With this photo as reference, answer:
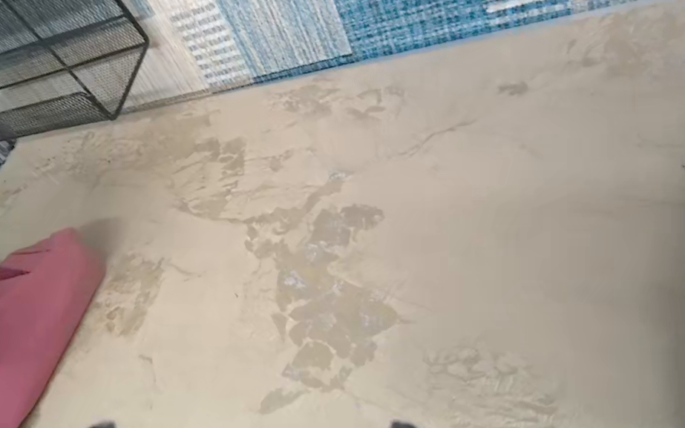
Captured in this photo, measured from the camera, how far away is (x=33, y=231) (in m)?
0.582

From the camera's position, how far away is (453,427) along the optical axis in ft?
1.055

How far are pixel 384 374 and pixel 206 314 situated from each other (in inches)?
6.33

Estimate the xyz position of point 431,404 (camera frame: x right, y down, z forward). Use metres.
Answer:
(0.051, 0.108, 0.332)

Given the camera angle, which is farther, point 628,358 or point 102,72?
point 102,72

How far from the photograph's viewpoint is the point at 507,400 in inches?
12.67

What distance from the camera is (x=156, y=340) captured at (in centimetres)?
42.5

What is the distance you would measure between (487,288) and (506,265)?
0.065ft

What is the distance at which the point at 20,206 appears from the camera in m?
0.626

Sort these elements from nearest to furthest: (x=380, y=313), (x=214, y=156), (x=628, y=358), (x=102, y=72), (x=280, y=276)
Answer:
(x=628, y=358) < (x=380, y=313) < (x=280, y=276) < (x=214, y=156) < (x=102, y=72)

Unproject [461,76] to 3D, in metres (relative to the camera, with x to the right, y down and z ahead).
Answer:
(0.104, -0.119, 0.478)

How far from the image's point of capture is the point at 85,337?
0.453m

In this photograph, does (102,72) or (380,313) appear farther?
(102,72)

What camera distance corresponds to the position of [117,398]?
0.405 meters

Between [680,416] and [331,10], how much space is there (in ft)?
1.384

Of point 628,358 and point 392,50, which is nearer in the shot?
point 628,358

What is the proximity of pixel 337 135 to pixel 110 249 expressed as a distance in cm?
26.8

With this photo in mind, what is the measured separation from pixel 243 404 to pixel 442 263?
0.172 m

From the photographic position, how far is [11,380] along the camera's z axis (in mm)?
397

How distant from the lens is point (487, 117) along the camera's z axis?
1.448ft

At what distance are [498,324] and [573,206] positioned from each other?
0.095 meters

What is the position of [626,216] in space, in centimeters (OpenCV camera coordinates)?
(17.6, 0.0, 36.1)

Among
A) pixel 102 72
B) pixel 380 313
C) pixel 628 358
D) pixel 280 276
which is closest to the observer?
pixel 628 358
